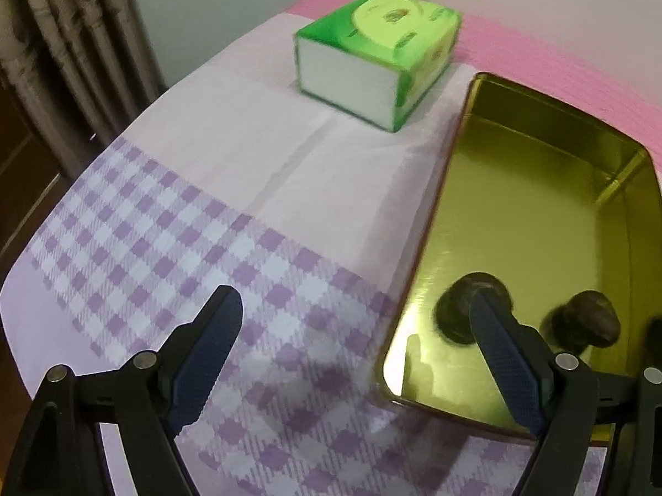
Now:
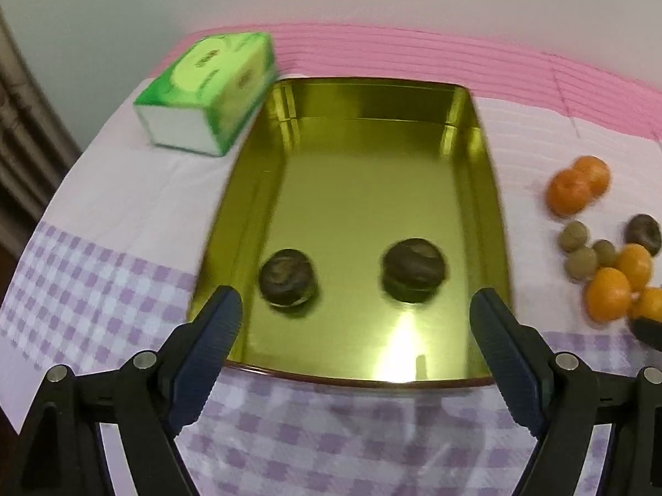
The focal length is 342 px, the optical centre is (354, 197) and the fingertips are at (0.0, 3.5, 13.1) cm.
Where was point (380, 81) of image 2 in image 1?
[579, 114]
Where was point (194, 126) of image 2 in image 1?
[372, 86]
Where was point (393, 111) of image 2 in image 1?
[575, 146]
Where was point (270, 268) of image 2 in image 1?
[466, 293]
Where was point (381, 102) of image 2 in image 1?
[568, 133]
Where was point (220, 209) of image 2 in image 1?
[434, 205]
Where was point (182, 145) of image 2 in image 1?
[340, 102]
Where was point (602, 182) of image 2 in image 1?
out of view
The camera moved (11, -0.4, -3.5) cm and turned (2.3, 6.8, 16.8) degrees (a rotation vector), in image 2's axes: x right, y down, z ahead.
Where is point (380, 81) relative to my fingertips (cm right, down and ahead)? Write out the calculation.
In image 1: (579, 114)
Lens distortion: too large to triangulate
Depth by eye ≈ 29.6 cm
Right of the camera ≈ 2.3 cm
Down from the camera ≈ -10.5 cm
From the fingertips = (right, down, depth) − fingertips = (2.3, -10.5, 29.6) − (0.0, 3.5, 13.1) = (2.3, -14.0, 16.5) cm
Between the fingers? no
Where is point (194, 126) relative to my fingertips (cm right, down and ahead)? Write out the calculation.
In image 1: (372, 86)
Lens distortion: too large to triangulate
Depth by eye ≈ 28.3 cm
Right of the camera ≈ -14.6 cm
Down from the camera ≈ -6.5 cm
From the fingertips = (right, down, depth) − fingertips = (-14.6, -6.5, 28.3) − (0.0, 3.5, 13.1) = (-14.6, -10.0, 15.2) cm
Between the fingers? no
